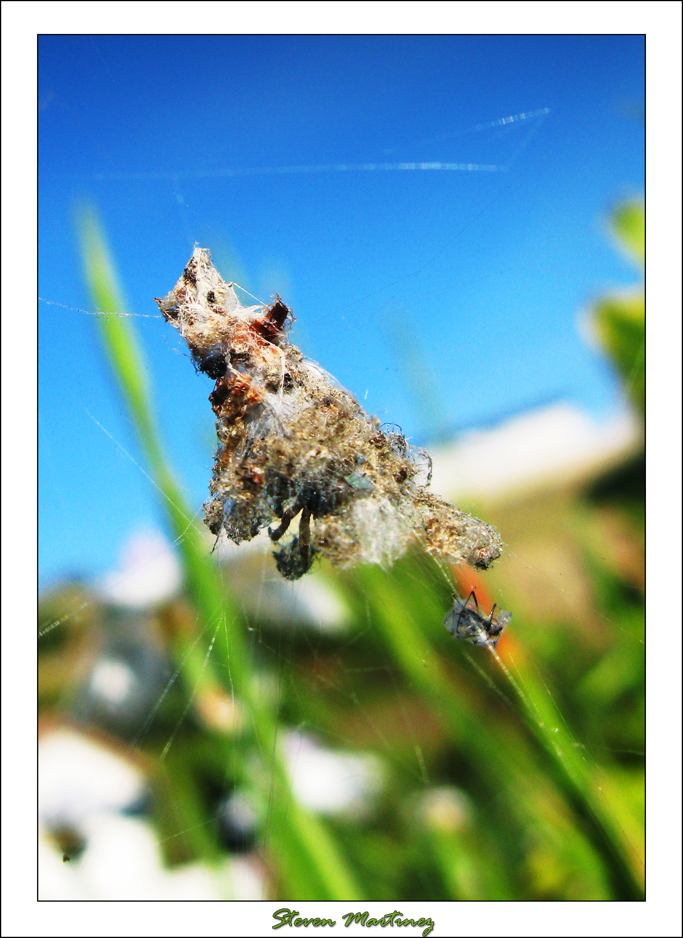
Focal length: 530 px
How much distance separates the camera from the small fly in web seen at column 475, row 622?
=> approx. 51mm
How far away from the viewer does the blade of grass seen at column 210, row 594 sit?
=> approx. 72mm
